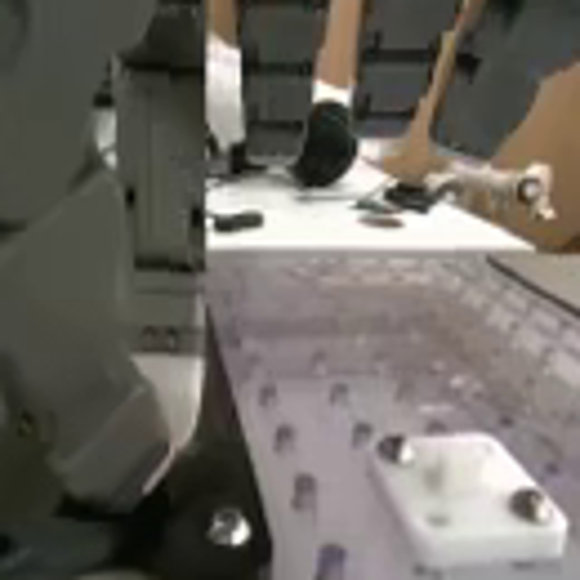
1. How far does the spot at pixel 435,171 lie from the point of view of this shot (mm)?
2685
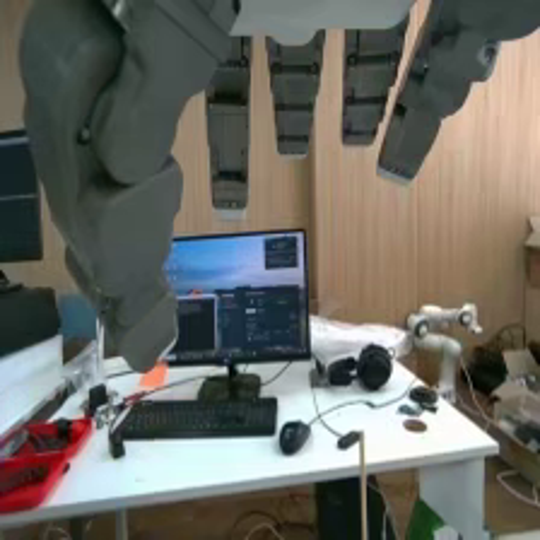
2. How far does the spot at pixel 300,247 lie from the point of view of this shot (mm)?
1068
